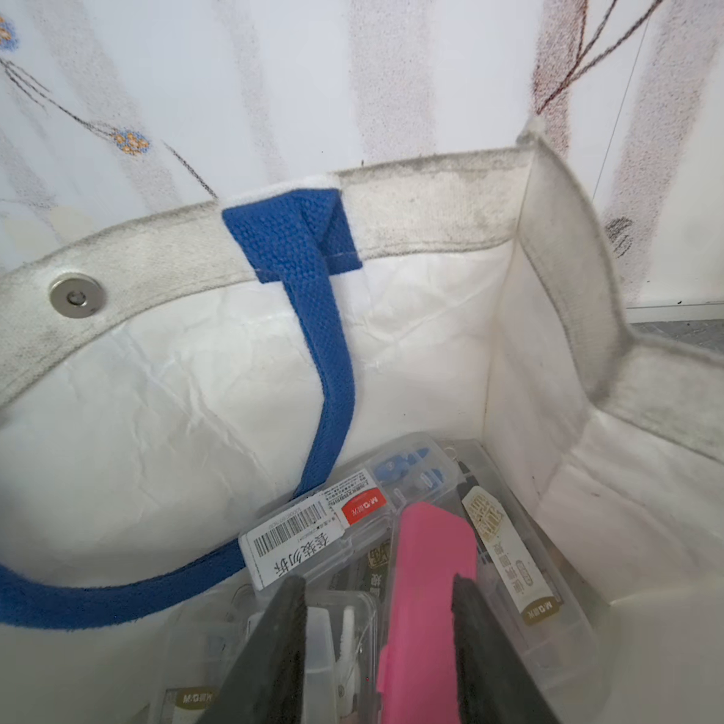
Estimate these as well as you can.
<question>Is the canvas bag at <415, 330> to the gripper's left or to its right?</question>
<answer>right</answer>
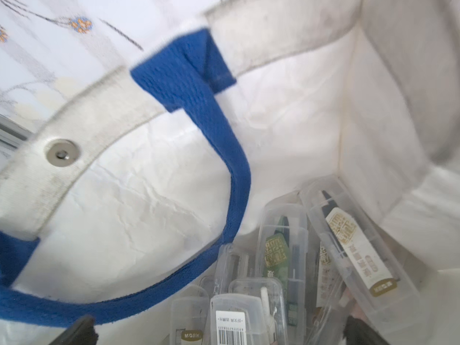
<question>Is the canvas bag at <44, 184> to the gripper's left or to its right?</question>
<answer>left</answer>
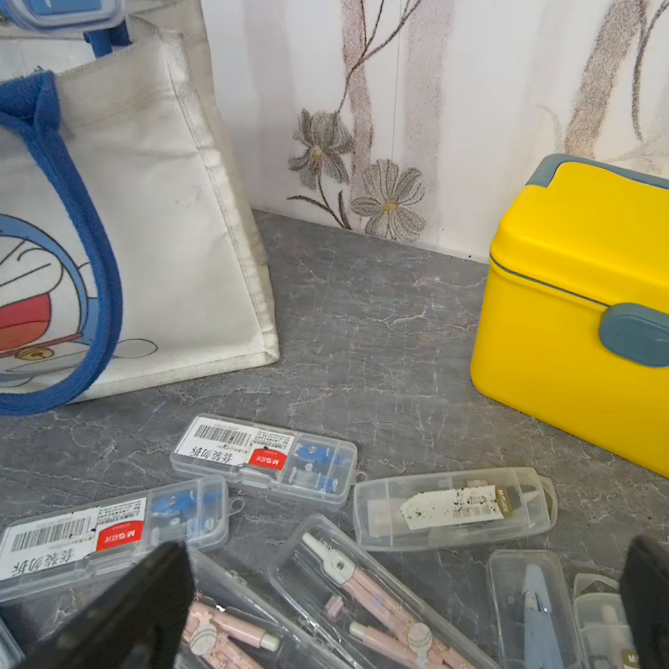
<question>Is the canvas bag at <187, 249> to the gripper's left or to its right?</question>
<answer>left</answer>
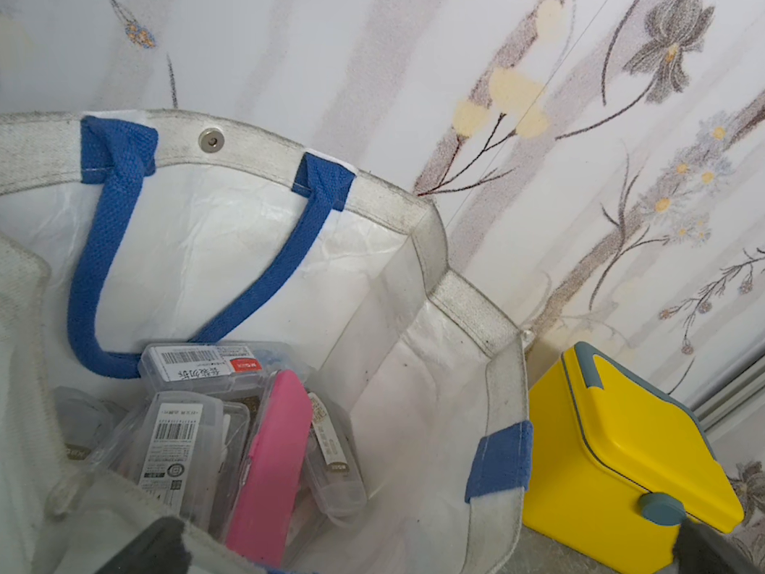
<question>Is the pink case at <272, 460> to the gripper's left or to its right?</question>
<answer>left</answer>
